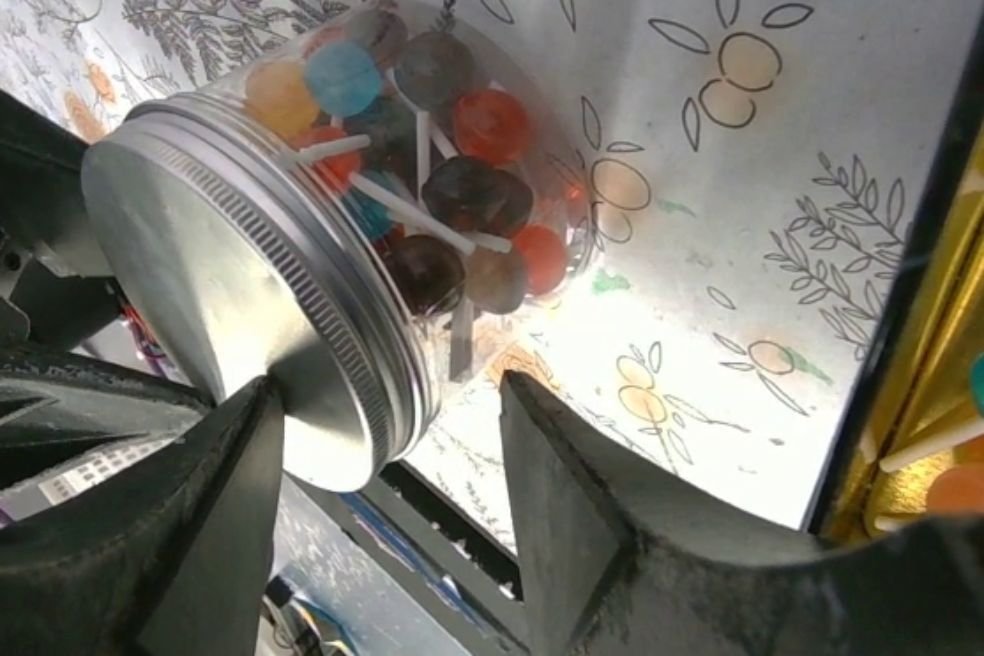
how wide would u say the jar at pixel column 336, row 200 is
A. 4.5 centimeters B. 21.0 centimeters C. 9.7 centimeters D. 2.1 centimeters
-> C.
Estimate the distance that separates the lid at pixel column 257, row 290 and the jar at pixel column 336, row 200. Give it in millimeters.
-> 20 millimeters.
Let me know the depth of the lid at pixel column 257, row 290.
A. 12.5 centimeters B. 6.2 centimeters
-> A.
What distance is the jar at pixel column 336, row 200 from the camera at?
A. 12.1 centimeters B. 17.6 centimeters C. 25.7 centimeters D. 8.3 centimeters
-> A.
